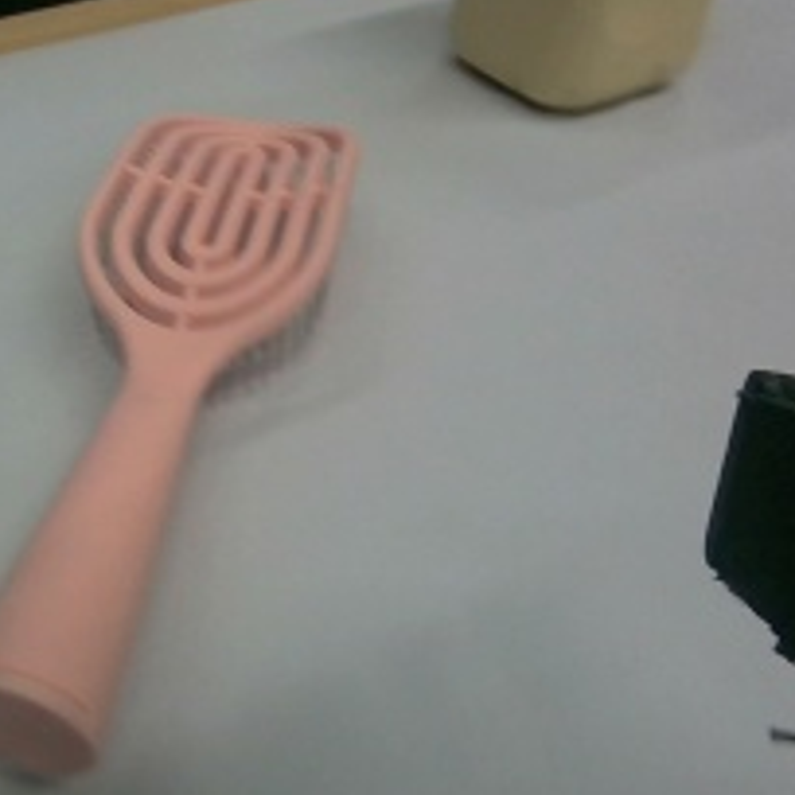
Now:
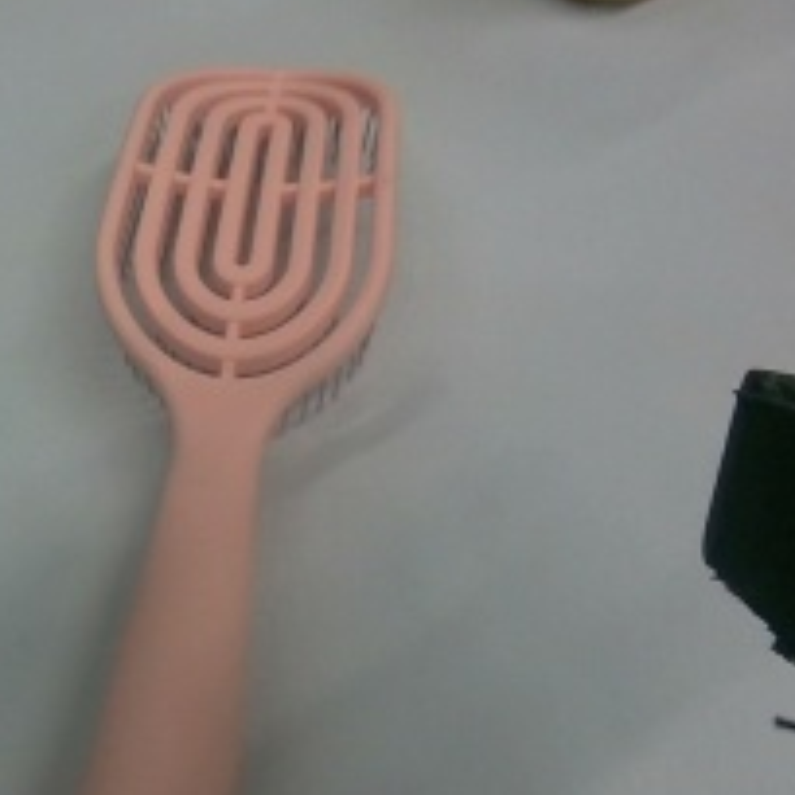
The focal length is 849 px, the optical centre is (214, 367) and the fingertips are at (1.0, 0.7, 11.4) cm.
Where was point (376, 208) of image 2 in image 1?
[329, 211]
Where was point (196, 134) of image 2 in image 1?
[183, 153]
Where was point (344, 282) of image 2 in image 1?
[294, 260]
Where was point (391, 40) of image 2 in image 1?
[371, 127]
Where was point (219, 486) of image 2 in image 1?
[155, 406]
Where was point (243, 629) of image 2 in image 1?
[156, 533]
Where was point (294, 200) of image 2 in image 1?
[259, 203]
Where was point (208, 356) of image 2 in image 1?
[166, 311]
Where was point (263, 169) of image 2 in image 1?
[236, 181]
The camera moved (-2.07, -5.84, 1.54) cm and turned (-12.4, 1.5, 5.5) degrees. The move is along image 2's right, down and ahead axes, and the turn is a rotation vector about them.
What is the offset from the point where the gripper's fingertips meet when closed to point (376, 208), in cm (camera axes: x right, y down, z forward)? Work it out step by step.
In image 1: (329, 211)
Lens distortion: small
With the camera's turn undone = (329, 211) rotated by (12.4, -1.5, -5.5) degrees = (288, 1)
Disparity in y = 1 − 208 = -207 px
Pixels from centre = 1 − 367 = -366 px
Depth = (focal length × move down − pixels from centre × move ahead) ÷ disparity = (849 × (-5.84) − (-366) × 1.54) ÷ (-207) = (-4958.16 − (-563.64)) ÷ (-207) = -4394.52 ÷ (-207) = 21.2 cm
Right of the camera = (x − centre x) × depth ÷ focal length = (376 − 214) × 21.2 ÷ 849 = 4.0 cm
Down from the camera = (y − centre y) × depth ÷ focal length = (208 − 367) × 21.2 ÷ 849 = -4.0 cm
Offset = (right, down, depth) − fingertips = (4.0, -4.0, 21.2) − (1.0, 0.7, 11.4) = (3.0, -4.7, 9.8) cm
Between the fingers? no
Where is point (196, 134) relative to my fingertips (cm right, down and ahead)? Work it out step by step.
In image 1: (183, 153)
Lens distortion: small
With the camera's turn undone = (183, 153) rotated by (12.4, -1.5, -5.5) degrees = (126, -52)
Disparity in y = -52 − 134 = -186 px
Pixels from centre = -52 − 367 = -419 px
Depth = (focal length × move down − pixels from centre × move ahead) ÷ disparity = (849 × (-5.84) − (-419) × 1.54) ÷ (-186) = (-4958.16 − (-645.26)) ÷ (-186) = -4312.9 ÷ (-186) = 23.2 cm
Right of the camera = (x − centre x) × depth ÷ focal length = (196 − 214) × 23.2 ÷ 849 = -0.5 cm
Down from the camera = (y − centre y) × depth ÷ focal length = (134 − 367) × 23.2 ÷ 849 = -6.4 cm
Offset = (right, down, depth) − fingertips = (-0.5, -6.4, 23.2) − (1.0, 0.7, 11.4) = (-1.5, -7.1, 11.8) cm
Between the fingers? no
